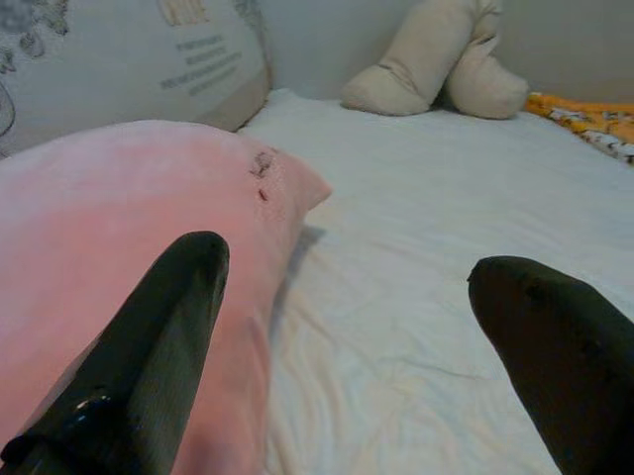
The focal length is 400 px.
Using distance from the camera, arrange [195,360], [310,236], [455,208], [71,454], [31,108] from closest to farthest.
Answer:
[71,454]
[195,360]
[31,108]
[310,236]
[455,208]

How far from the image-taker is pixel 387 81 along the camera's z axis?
1.017m

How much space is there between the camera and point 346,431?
261mm

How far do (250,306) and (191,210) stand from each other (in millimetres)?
70

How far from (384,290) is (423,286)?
0.139ft

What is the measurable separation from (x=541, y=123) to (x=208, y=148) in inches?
38.82

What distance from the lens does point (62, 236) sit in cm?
19.5

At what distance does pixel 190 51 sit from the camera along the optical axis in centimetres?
63.0

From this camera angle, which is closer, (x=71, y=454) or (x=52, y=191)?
(x=71, y=454)

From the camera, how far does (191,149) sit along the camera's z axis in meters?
0.299

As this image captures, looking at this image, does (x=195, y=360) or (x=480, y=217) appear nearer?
(x=195, y=360)

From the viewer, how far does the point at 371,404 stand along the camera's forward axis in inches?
11.07

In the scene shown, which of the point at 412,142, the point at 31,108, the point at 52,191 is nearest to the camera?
the point at 52,191

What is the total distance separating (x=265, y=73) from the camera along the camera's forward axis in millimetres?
1083

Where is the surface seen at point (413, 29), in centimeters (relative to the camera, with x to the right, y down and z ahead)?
(24.5, -51.9, 101.6)

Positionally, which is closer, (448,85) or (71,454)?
(71,454)

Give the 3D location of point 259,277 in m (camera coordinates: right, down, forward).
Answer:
(-0.034, 0.026, 0.234)

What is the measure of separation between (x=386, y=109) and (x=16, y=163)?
2.890 ft

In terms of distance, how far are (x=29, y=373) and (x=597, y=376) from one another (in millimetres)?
172

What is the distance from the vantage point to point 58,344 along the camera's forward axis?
0.154 m

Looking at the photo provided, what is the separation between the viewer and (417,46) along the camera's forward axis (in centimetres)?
100.6

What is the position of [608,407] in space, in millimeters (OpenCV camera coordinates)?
(45, 27, 61)

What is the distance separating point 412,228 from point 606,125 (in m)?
0.776
